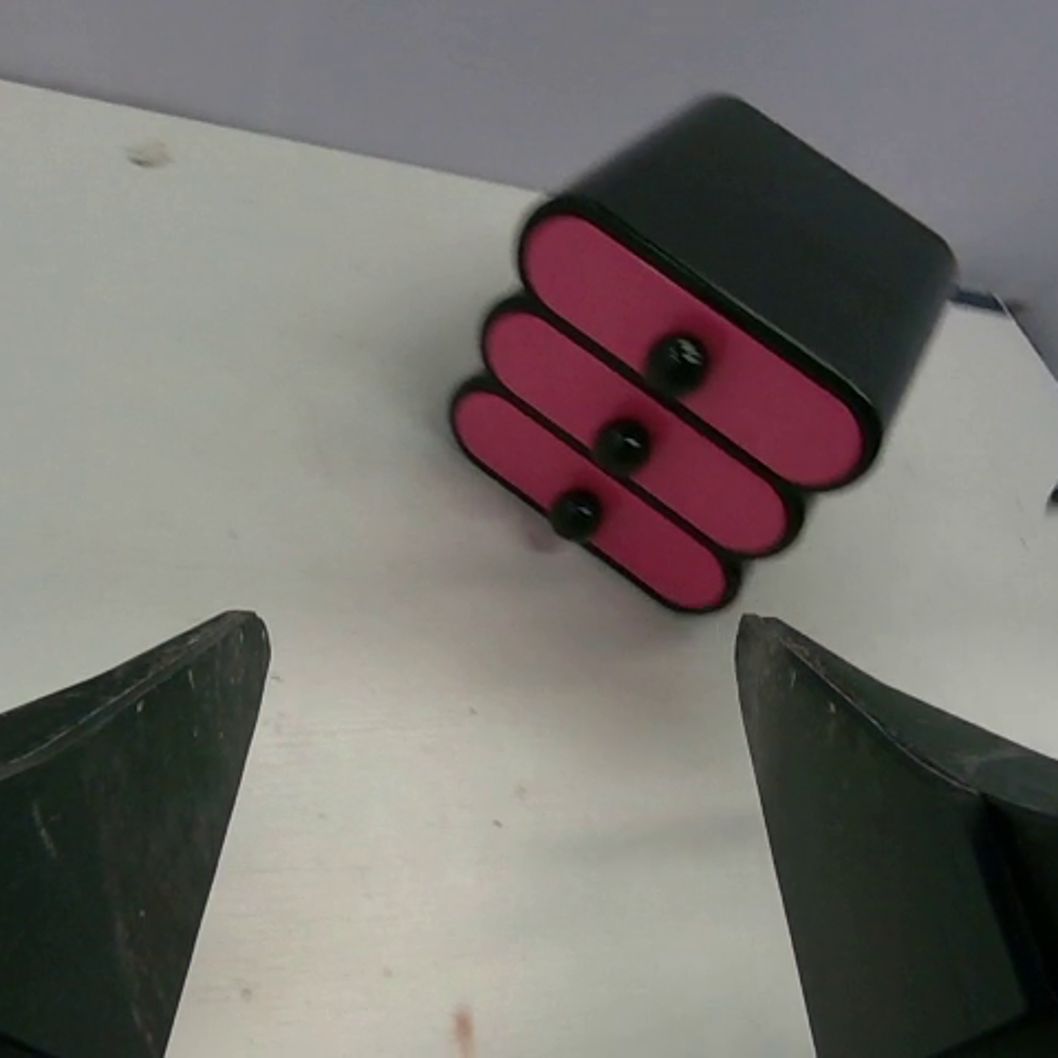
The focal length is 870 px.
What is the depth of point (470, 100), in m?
0.642
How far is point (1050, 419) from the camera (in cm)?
78.4
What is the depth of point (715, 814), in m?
0.437
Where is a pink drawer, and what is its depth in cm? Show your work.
Position in the image: (523, 452)
Edges: (455, 404), (725, 602)
Apparent span = sqrt((725 - 455)**2 + (602 - 404)**2) = 335 px
Actual span ~ 18.5 cm
Depth = focal length * actual span / apparent span = 870 * 18.5 / 335 = 48.0 cm
